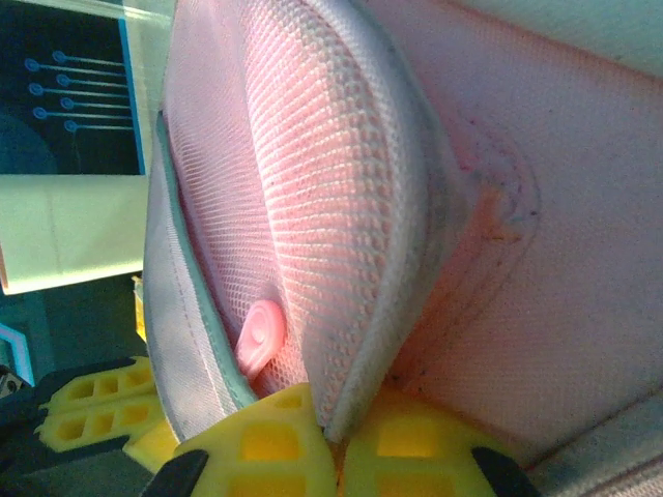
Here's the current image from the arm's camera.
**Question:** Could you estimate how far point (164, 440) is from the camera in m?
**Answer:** 0.166m

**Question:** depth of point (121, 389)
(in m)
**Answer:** 0.179m

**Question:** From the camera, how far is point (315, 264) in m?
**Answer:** 0.078m

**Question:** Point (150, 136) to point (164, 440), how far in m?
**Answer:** 0.563m

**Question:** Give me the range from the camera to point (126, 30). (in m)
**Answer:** 0.656m

